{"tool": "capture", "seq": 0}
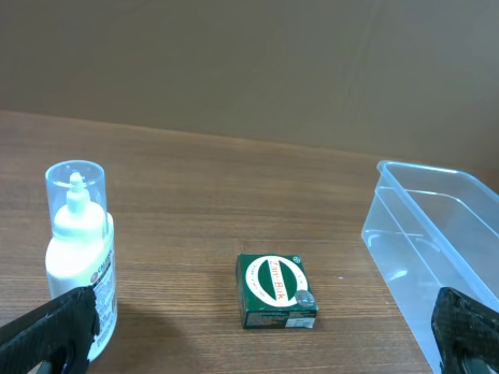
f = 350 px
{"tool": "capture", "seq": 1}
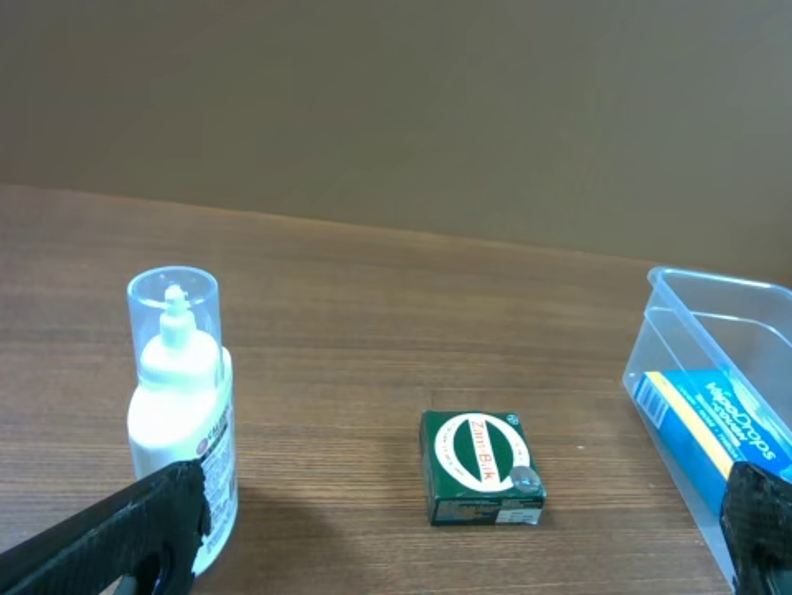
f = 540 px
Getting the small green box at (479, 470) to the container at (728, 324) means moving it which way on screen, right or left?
right
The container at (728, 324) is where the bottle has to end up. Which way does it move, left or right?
right
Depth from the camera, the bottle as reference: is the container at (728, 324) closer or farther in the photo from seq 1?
farther
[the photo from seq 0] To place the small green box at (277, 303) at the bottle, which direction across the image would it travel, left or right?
left
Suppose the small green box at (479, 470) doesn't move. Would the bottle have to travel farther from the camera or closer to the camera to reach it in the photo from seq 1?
farther
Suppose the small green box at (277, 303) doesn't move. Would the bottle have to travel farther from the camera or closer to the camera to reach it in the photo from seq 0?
farther
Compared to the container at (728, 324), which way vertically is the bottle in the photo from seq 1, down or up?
down
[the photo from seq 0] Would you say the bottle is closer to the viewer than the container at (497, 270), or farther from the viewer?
closer
